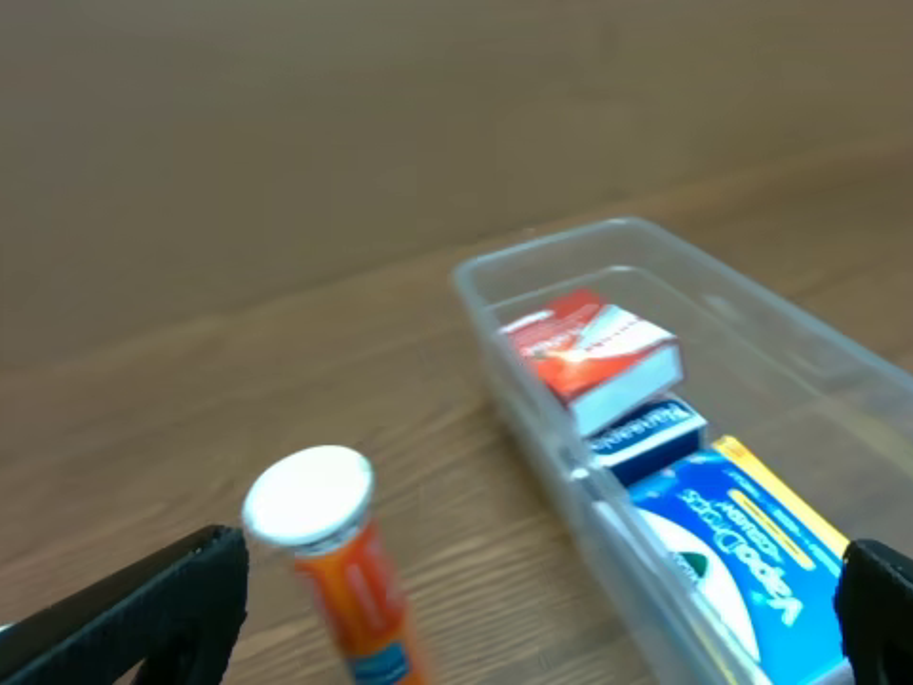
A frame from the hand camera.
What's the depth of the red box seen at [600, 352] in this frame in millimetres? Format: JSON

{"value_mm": 317}

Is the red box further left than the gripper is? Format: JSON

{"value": false}

